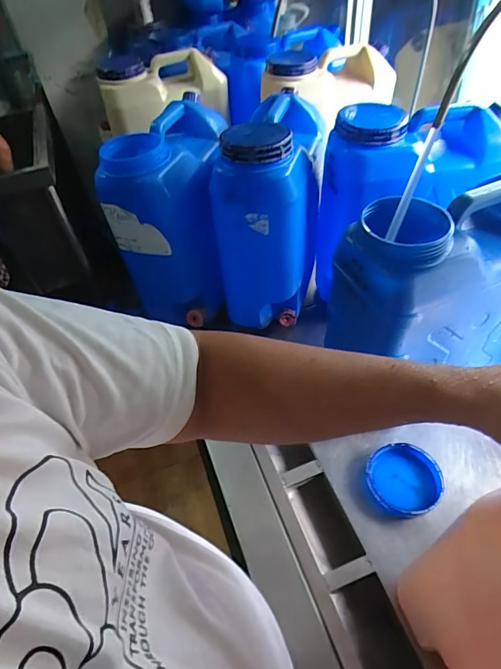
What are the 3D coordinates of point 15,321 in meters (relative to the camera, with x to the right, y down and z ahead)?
(-0.132, -0.007, 0.231)

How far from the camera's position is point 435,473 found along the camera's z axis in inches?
27.66

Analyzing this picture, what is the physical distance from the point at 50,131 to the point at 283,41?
86.4 centimetres

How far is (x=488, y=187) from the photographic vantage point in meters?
0.548

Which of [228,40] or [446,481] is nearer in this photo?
[446,481]

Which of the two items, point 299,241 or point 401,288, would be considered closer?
point 401,288

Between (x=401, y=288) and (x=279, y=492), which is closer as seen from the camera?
(x=401, y=288)

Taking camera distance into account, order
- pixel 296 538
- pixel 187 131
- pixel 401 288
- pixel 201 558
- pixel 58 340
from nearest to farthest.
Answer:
pixel 58 340 < pixel 201 558 < pixel 401 288 < pixel 296 538 < pixel 187 131

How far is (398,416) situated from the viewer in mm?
320

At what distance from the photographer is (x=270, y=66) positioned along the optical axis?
0.967m

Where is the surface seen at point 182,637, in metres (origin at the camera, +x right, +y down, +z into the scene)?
(-0.044, 0.194, 0.265)

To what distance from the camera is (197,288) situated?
888mm

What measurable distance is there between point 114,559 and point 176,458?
119.2 centimetres

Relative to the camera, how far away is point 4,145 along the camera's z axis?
1.037 metres

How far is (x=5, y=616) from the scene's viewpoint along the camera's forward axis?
0.163m

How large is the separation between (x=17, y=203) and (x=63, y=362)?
1.162 m

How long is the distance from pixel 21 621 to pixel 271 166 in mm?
646

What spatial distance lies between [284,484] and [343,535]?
0.213 m

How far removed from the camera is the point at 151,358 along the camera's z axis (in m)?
0.293

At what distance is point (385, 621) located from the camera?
2.002ft

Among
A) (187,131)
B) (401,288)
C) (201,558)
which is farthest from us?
(187,131)

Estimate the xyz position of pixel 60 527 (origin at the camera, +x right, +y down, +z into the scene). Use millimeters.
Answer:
(-93, 94, 201)

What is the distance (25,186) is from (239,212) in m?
0.758
